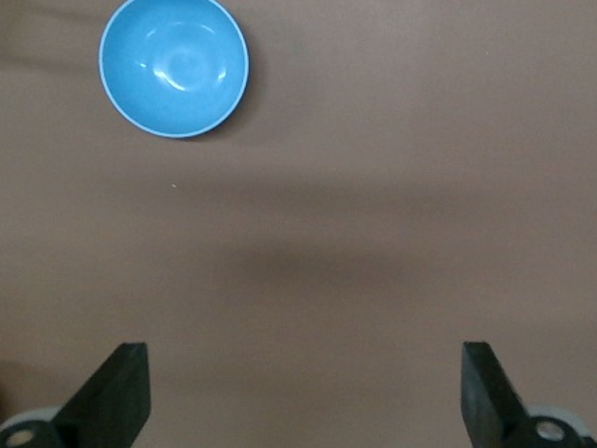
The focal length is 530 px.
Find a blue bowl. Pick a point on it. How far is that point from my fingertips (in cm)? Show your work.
Where the fingertips would meet: at (307, 353), depth ≈ 16.4 cm
Blue bowl: at (174, 52), depth ≈ 51.1 cm
Forward = object depth − fingertip depth = 51.1 − 16.4 = 34.7 cm
Right of the fingertips ≈ -15.1 cm
Down from the fingertips ≈ -16.0 cm
Distance = √(forward² + right² + down²) = √(34.7² + (-15.1)² + (-16.0)²) = 41.1 cm
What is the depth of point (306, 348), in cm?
56.7
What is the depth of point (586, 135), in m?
0.54
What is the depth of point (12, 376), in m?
0.57
